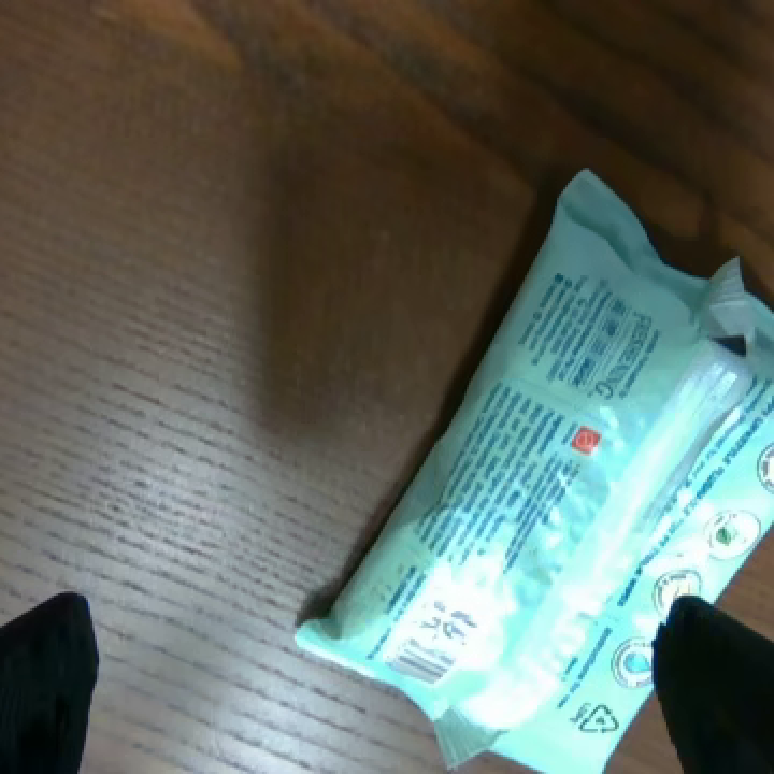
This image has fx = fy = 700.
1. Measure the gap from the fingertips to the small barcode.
About 0.076 m
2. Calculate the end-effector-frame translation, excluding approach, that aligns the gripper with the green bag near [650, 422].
Right: 0.060 m and up: 0.001 m
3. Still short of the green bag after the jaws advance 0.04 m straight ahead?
Yes
